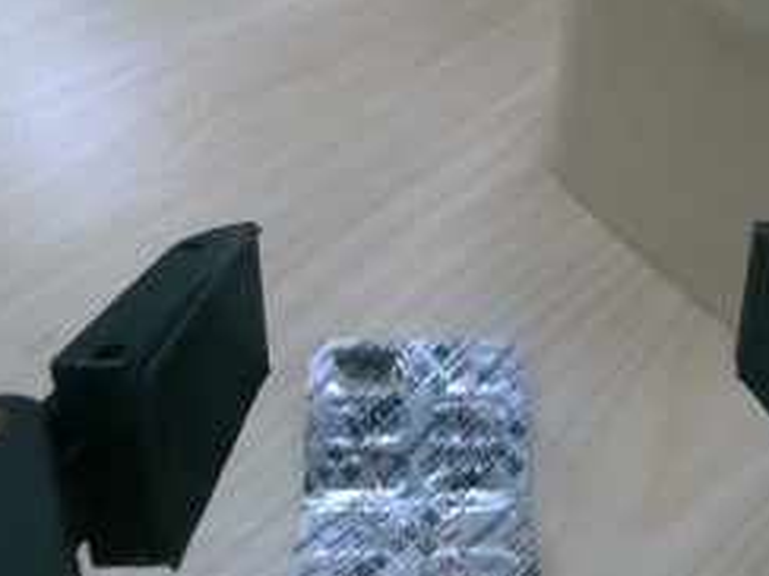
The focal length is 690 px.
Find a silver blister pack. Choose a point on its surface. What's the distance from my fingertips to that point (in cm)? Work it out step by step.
Where the fingertips would meet: pixel (514, 258), depth ≈ 11.2 cm
Silver blister pack: pixel (416, 504), depth ≈ 16.9 cm
Forward = object depth − fingertip depth = 16.9 − 11.2 = 5.7 cm
Right of the fingertips ≈ -1.9 cm
Down from the fingertips ≈ 6.5 cm
Total distance = √(forward² + right² + down²) = √(5.7² + (-1.9)² + 6.5²) = 8.9 cm
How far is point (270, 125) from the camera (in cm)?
25.4
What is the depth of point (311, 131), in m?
0.253
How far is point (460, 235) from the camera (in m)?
0.226
